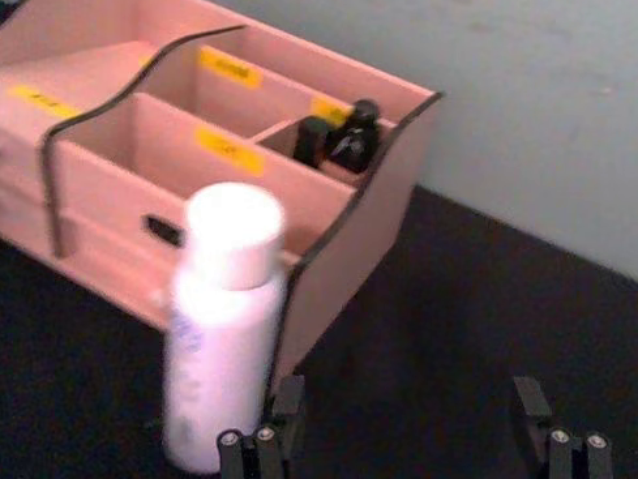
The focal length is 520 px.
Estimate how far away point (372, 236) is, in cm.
35.3
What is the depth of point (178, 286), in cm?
19.2
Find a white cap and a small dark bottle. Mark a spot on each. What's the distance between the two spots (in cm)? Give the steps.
White cap: at (234, 218), depth ~ 18.2 cm
Small dark bottle: at (352, 144), depth ~ 30.3 cm
Offset in the image plane ~ 5.8 cm
Depth offset = 30.3 - 18.2 = 12.1 cm
Straight-line distance = sqrt(offset in the image plane**2 + depth offset**2) = sqrt(5.8**2 + 12.1**2) = 13.4 cm
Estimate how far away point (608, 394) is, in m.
0.370
